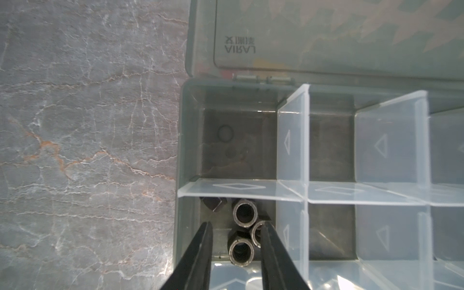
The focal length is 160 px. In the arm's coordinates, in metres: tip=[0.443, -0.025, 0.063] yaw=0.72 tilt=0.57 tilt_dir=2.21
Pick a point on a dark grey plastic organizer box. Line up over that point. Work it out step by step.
Dark grey plastic organizer box: pixel (342, 129)
Going straight down, the gripper lands at: (230, 212)
Error right in the picture ≈ 0.104 m
Error up in the picture ≈ 0.066 m
Picture right, in the arm's axes = (cos(yaw), sin(yaw)) = (cos(0.72), sin(0.72)) = (0.752, 0.659)
Picture up, in the arm's axes = (-sin(yaw), cos(yaw)) = (-0.659, 0.752)
Move = error right × picture right + error up × picture up = 0.104 × (0.752, 0.659) + 0.066 × (-0.659, 0.752) = (0.035, 0.118) m
New position = tip + move = (0.443, -0.025) + (0.035, 0.118) = (0.478, 0.093) m
Length of the move = √(0.035² + 0.118²) = 0.123 m
Already lined up (within 0.02 m)? 0.123 ≥ 0.02, so no
